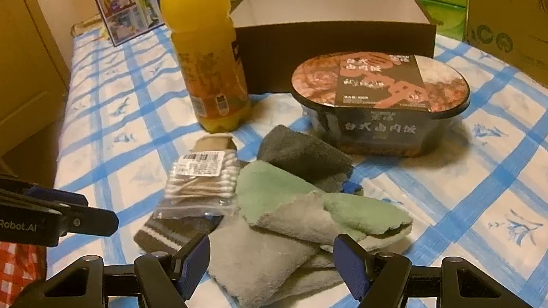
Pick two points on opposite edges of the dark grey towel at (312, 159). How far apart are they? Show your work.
Real size ≈ 10.5 cm
Edge pixels: (264, 137), (349, 177)
Size in pixels = √((349 − 264)² + (177 − 137)²) = 94 px
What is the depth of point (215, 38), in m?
0.36
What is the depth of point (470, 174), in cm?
32.1
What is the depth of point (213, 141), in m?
0.36
